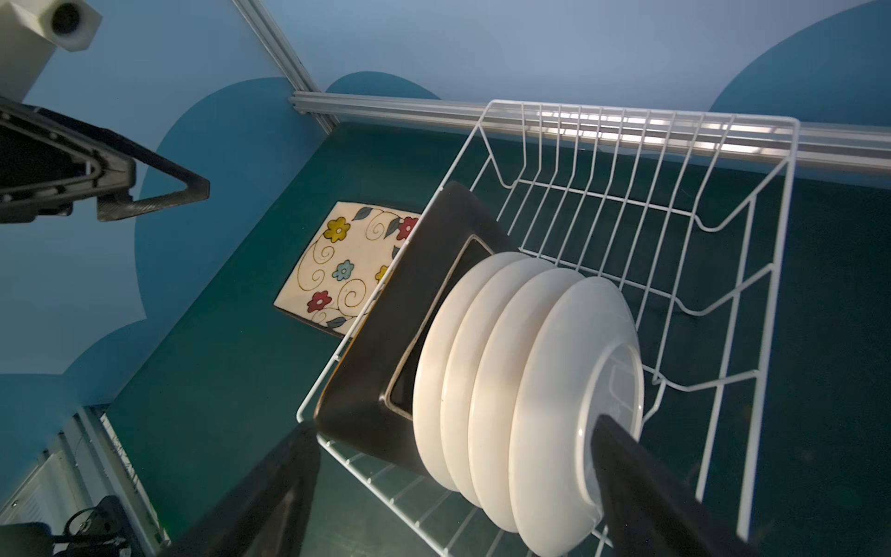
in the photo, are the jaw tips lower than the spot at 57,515 No
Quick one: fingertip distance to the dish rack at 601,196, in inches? 16.7 in
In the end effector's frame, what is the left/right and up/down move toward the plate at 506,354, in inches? Right: 1.5 in, down: 2.2 in
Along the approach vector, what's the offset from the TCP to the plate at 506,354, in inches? 3.8 in
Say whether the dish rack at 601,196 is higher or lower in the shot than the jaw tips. Higher
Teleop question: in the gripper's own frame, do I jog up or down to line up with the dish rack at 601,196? Down
